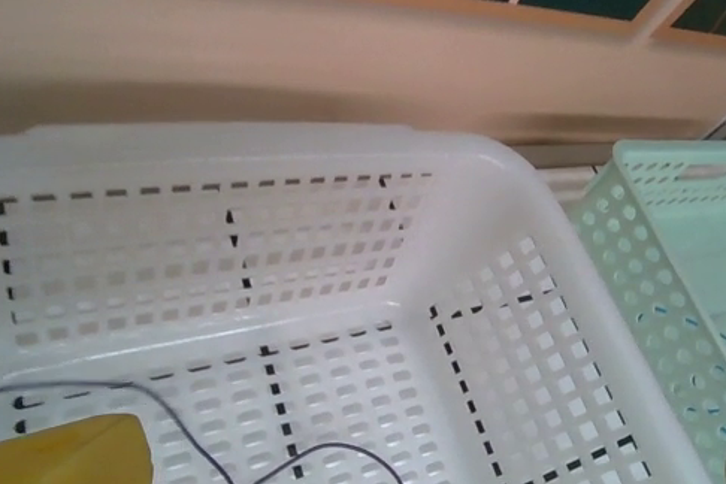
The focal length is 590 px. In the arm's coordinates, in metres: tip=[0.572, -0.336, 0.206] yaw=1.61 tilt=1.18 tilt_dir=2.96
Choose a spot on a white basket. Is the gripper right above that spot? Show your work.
White basket: pixel (384, 290)
Going straight down, the gripper lands: below the image
Offset right in the image ≈ 0.055 m
Offset up in the image ≈ 0.138 m
Image right, in the arm's axes = (cos(yaw), sin(yaw)) = (cos(1.61), sin(1.61)) = (-0.039, 0.999)
Image up, in the arm's axes = (-sin(yaw), cos(yaw)) = (-0.999, -0.039)
Move = offset right × image right + offset up × image up = 0.055 × (-0.039, 0.999) + 0.138 × (-0.999, -0.039) = (-0.140, 0.050) m
Goal = tip + move = (0.572, -0.336) + (-0.140, 0.050) = (0.432, -0.286) m
Length of the move = √((-0.140)² + 0.050²) = 0.149 m
Lined up (within 0.02 m)? 0.149 ≥ 0.02, so no
